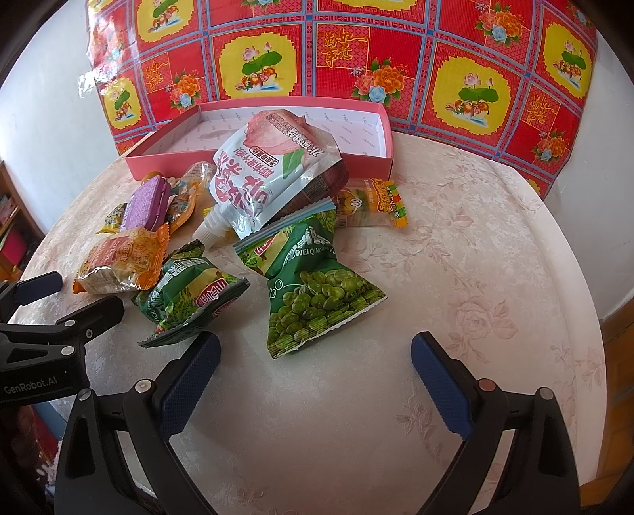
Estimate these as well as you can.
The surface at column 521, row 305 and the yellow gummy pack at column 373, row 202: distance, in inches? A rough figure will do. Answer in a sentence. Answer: The vector from the surface at column 521, row 305 to the yellow gummy pack at column 373, row 202 has a length of 5 inches.
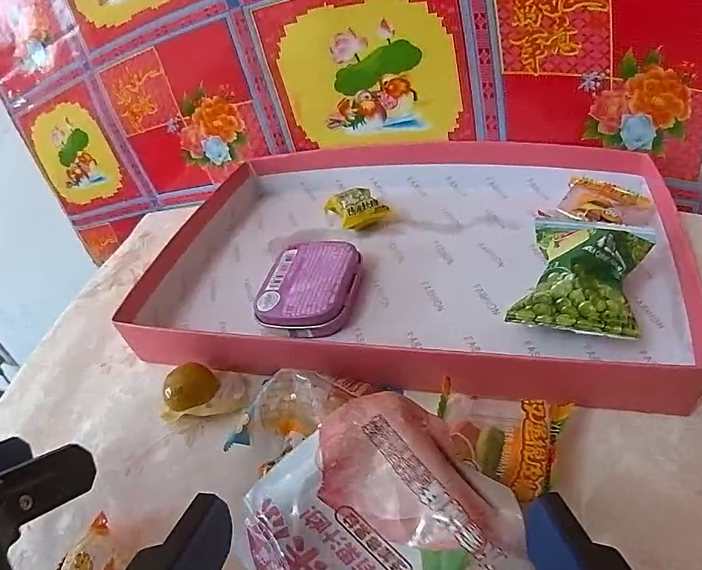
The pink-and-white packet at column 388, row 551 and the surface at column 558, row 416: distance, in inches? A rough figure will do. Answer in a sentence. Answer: The vector from the pink-and-white packet at column 388, row 551 to the surface at column 558, row 416 has a length of 4 inches.
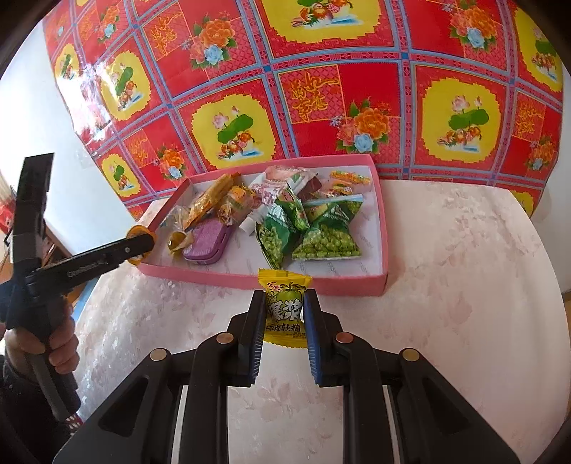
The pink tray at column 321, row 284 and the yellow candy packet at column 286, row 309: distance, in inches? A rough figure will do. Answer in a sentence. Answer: The vector from the pink tray at column 321, row 284 to the yellow candy packet at column 286, row 309 has a length of 2 inches.
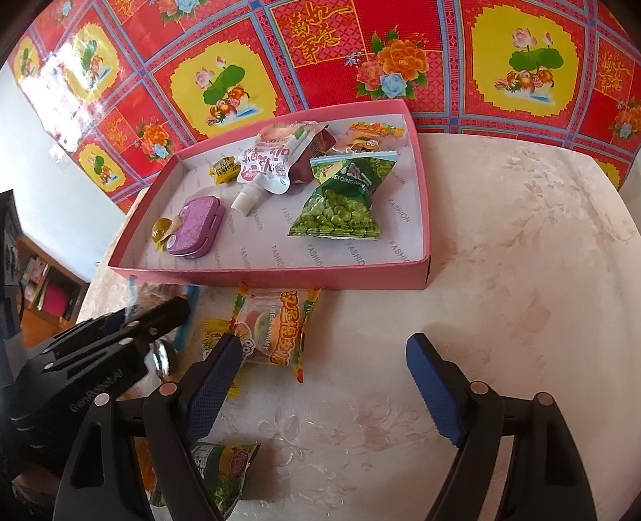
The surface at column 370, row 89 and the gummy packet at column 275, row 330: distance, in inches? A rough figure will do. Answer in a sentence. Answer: The vector from the surface at column 370, row 89 to the gummy packet at column 275, row 330 has a length of 8 inches.
